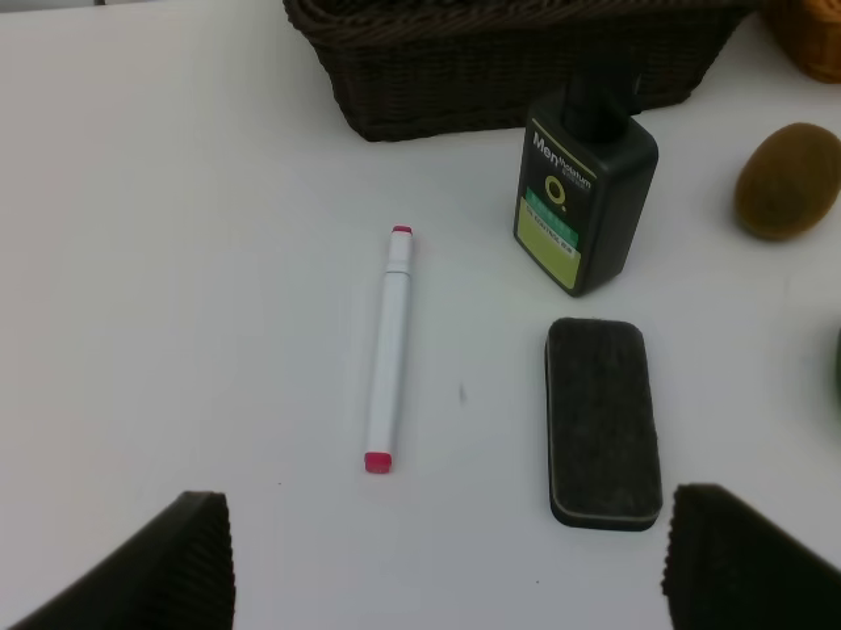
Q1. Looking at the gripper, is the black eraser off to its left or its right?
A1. Right.

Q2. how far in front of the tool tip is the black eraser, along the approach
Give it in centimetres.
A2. About 23.0 centimetres.

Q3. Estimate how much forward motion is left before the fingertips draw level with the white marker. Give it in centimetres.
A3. About 27.9 centimetres.

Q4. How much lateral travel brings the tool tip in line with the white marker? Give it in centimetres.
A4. Left: 2.3 centimetres.

